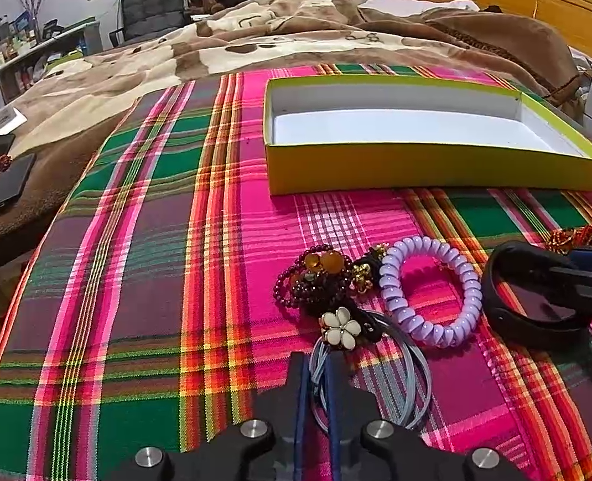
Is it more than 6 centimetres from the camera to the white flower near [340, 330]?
yes
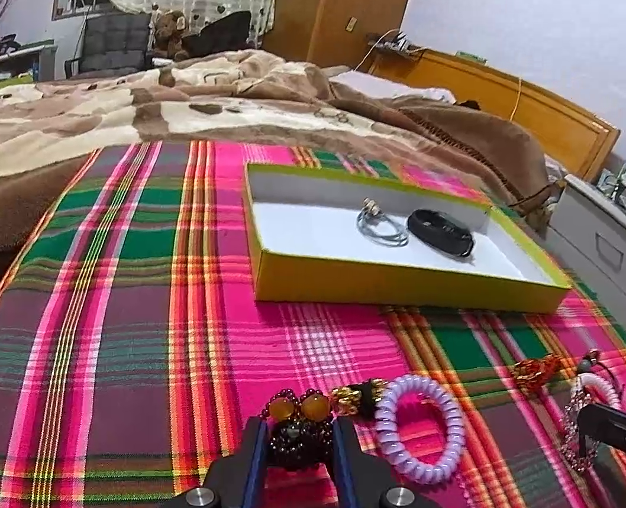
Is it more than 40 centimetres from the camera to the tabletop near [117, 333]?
no
